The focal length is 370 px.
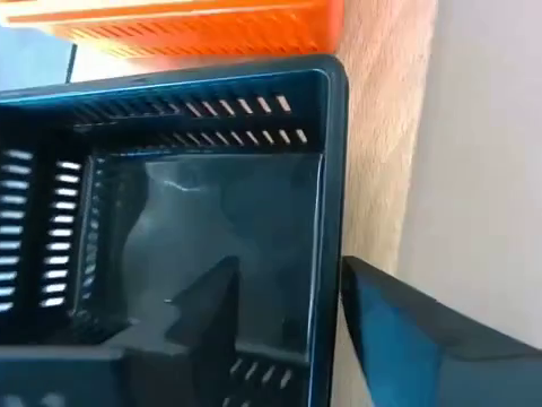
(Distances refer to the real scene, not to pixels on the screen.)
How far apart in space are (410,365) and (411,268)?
0.131 meters

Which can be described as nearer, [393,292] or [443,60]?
[393,292]

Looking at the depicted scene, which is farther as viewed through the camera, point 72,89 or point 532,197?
point 532,197

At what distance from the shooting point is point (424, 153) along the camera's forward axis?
19.3cm

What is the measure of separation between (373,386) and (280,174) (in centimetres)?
9.7

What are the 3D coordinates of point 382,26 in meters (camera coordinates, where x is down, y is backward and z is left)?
(-0.077, -0.161, -0.048)

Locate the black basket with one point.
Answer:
[153, 204]

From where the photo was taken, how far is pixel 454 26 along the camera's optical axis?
19.5cm

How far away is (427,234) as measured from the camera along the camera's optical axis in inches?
7.42

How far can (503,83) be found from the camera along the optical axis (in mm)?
184

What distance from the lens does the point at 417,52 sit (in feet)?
0.511

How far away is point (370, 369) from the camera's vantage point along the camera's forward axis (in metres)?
0.083

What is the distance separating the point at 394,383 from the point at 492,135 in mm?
155

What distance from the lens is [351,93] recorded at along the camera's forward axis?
165mm

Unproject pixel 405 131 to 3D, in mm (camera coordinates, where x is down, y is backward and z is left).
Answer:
(-30, -154, -56)

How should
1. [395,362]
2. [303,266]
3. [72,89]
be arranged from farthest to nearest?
[303,266] > [72,89] > [395,362]

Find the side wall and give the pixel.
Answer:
(331, 215)

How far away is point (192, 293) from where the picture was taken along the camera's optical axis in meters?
0.079

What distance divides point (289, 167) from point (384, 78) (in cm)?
5.6
